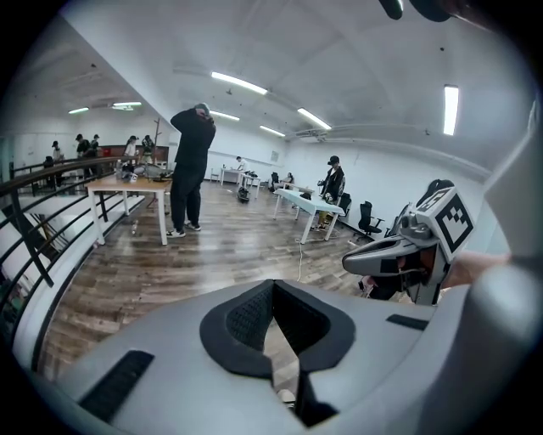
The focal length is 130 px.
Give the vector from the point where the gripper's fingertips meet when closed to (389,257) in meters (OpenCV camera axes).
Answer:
(0.136, -0.004, 0.013)

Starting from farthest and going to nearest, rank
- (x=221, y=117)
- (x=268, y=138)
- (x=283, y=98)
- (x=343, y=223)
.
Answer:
(x=268, y=138), (x=221, y=117), (x=343, y=223), (x=283, y=98)

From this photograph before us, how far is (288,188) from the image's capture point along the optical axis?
6815mm

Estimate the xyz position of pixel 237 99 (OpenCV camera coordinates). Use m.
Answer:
(-1.334, -4.430, 3.746)

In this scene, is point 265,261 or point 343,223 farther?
point 343,223

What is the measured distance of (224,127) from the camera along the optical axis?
205.65 inches

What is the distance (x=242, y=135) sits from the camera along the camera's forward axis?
578.1cm

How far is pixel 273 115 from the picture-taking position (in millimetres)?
4732

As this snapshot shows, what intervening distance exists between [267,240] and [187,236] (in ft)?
4.16

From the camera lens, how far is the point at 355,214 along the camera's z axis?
3900 millimetres

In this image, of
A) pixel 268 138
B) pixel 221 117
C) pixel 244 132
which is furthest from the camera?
pixel 268 138

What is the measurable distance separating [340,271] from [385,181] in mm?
3251

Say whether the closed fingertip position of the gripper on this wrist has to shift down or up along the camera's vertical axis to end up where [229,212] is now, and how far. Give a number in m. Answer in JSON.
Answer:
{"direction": "up", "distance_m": 0.153}

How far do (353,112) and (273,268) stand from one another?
4945mm

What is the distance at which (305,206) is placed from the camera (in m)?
2.22

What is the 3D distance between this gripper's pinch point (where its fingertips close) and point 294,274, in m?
1.58

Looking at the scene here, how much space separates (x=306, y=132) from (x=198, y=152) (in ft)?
16.37

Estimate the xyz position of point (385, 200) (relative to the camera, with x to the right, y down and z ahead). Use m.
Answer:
(3.323, -0.476, 3.039)

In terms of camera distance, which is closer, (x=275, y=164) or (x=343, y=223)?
(x=343, y=223)

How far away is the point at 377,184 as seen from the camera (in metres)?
3.23

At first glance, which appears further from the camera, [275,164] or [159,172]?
[275,164]

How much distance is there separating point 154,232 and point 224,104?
555.6 centimetres

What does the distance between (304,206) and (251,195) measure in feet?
10.51

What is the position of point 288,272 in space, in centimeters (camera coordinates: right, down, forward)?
(20.7, 69.8, 153.9)

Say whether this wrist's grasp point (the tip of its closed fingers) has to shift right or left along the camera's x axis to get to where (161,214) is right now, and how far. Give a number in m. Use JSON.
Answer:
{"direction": "left", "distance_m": 1.289}

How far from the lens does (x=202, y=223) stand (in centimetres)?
211.6

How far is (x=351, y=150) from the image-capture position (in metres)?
3.92
